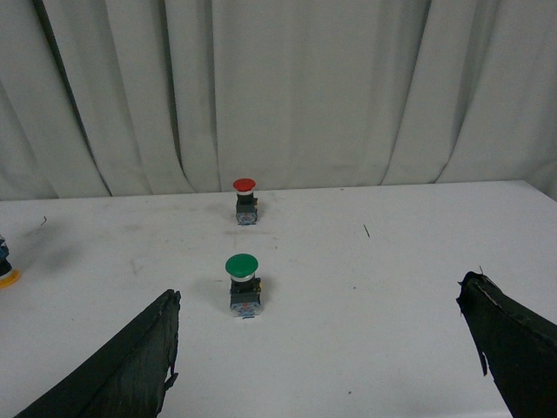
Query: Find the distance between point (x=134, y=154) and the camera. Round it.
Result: 26 in
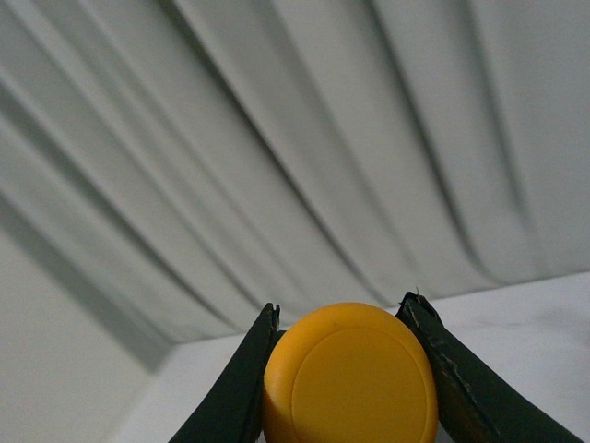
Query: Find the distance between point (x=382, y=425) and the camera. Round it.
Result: 3 in
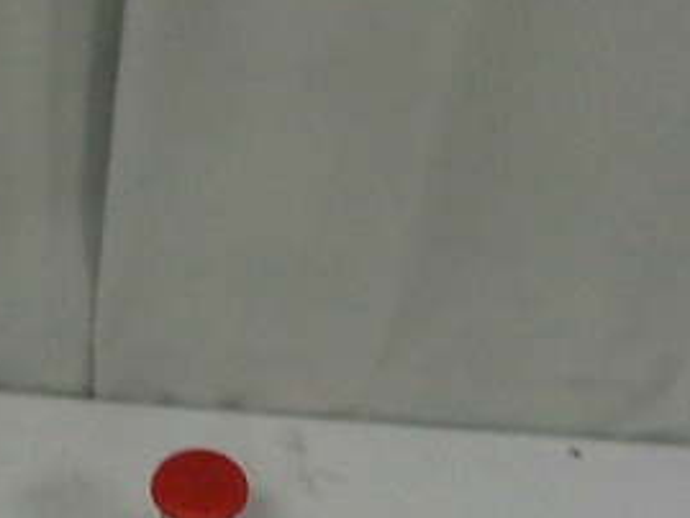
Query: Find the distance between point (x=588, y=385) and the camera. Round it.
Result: 20 in
